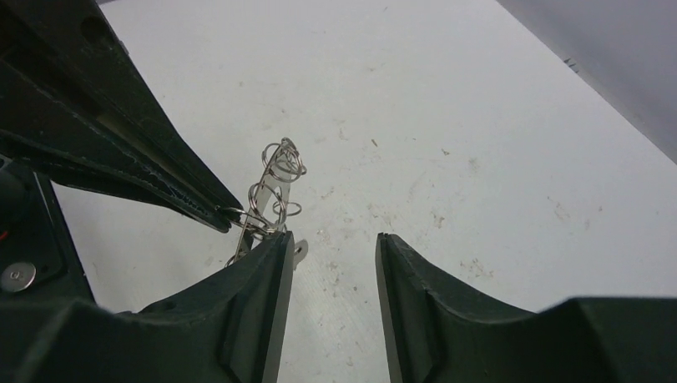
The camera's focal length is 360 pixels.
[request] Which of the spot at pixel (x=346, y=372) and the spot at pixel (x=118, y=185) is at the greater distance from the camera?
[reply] Comparing the spot at pixel (x=346, y=372) with the spot at pixel (x=118, y=185), the object at greater depth is the spot at pixel (x=346, y=372).
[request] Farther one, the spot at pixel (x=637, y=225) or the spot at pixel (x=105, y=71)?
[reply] Comparing the spot at pixel (x=105, y=71) and the spot at pixel (x=637, y=225), the more distant object is the spot at pixel (x=637, y=225).
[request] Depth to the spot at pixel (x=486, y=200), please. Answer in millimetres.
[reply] The z-distance from the camera to the spot at pixel (x=486, y=200) is 441 mm.
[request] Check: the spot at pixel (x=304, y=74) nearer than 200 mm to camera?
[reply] nope
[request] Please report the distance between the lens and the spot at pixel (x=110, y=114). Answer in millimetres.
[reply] The camera sees the spot at pixel (x=110, y=114) at a depth of 117 mm.
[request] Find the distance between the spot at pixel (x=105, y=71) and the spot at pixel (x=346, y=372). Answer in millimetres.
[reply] The spot at pixel (x=105, y=71) and the spot at pixel (x=346, y=372) are 321 mm apart.
